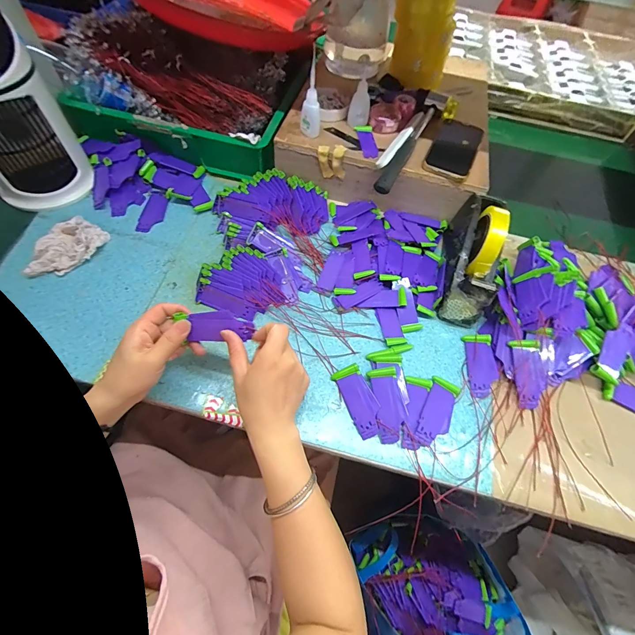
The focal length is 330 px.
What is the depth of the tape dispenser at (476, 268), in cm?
48.6
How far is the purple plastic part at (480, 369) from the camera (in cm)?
45.3
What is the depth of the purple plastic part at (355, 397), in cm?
42.0
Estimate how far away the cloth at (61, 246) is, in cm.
48.8
